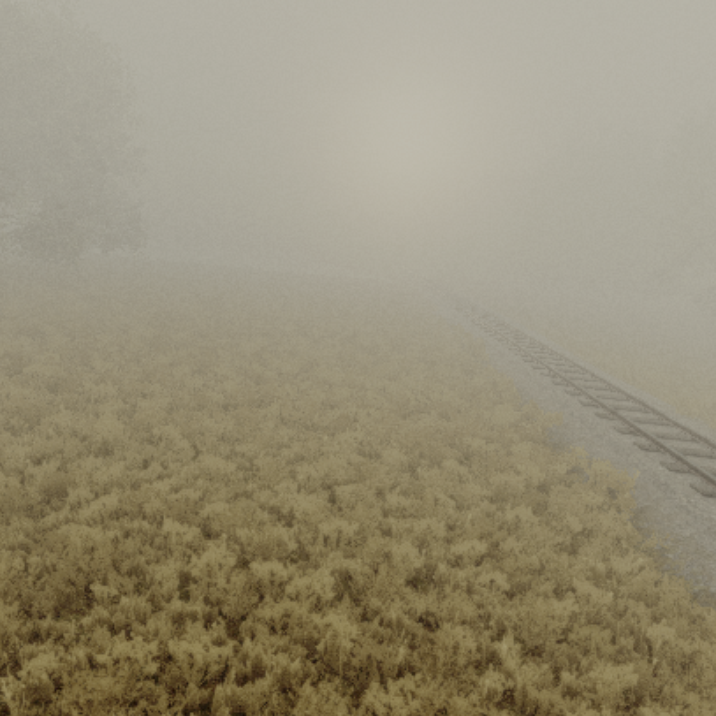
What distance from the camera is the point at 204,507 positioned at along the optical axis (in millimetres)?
9499

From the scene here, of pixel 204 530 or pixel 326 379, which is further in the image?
pixel 326 379

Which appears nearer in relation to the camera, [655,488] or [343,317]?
[655,488]

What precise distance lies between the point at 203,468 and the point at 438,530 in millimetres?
4474

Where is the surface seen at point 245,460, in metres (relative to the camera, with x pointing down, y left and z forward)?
(2.15, 2.38, 11.60)

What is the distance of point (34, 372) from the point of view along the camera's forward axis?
14780 millimetres

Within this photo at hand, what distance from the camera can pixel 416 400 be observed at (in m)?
18.3

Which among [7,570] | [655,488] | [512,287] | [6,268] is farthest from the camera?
[512,287]

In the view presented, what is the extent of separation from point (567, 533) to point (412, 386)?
8.46 meters

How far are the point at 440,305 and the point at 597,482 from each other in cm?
3137

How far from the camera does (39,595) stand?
6782 mm

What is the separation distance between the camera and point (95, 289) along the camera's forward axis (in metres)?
30.2

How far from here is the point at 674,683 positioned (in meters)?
6.33

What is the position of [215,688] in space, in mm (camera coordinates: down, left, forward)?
(3658, 1583, 6030)

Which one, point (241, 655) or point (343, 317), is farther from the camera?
point (343, 317)

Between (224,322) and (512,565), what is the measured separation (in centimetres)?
2033

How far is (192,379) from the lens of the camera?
15.7m

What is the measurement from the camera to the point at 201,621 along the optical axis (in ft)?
22.4

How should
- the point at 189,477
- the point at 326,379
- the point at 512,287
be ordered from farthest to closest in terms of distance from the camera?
the point at 512,287 > the point at 326,379 > the point at 189,477
